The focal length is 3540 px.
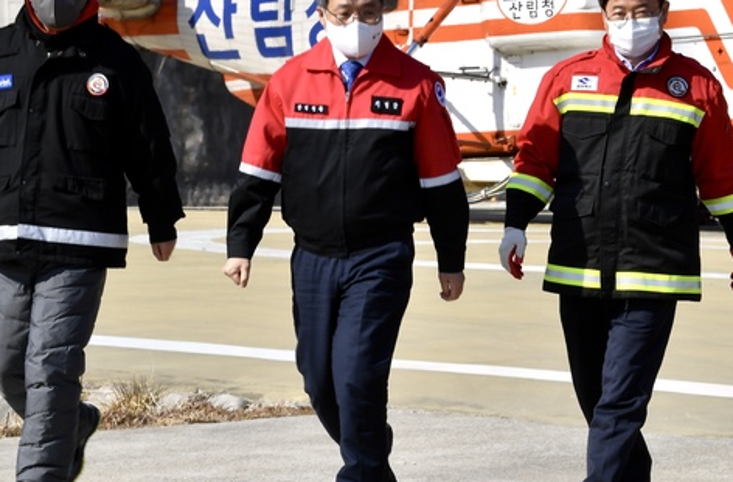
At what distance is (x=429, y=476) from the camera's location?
12.1 metres

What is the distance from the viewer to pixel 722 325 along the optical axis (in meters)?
19.9

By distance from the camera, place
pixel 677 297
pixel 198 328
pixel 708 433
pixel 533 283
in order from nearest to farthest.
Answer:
pixel 677 297, pixel 708 433, pixel 198 328, pixel 533 283

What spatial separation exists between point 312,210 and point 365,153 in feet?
0.84

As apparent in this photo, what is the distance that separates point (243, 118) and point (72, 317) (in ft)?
166

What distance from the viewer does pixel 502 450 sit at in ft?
42.7

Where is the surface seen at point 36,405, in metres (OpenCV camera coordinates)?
(-1.02, 0.51, 10.93)

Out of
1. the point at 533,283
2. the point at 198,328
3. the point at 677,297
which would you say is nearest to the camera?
the point at 677,297

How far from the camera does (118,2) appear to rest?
4381 centimetres

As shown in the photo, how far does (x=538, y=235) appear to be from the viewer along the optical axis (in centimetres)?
3474

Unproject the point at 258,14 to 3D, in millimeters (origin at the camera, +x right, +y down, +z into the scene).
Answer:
(-1261, -2640, 41335)

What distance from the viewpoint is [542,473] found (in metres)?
12.2

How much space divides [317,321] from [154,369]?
5849mm

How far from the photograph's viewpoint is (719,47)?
3358 centimetres

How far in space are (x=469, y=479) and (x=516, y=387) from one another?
3.65 m

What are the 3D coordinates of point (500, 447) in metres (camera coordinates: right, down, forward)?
(0.50, 0.76, 13.11)

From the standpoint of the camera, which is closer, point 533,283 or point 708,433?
point 708,433

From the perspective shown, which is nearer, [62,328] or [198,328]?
[62,328]

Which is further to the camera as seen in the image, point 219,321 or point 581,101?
point 219,321

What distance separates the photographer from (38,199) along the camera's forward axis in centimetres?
1111

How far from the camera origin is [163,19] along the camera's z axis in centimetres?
4404

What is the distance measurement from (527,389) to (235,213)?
4.75 meters

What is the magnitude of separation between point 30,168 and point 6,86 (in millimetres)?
300
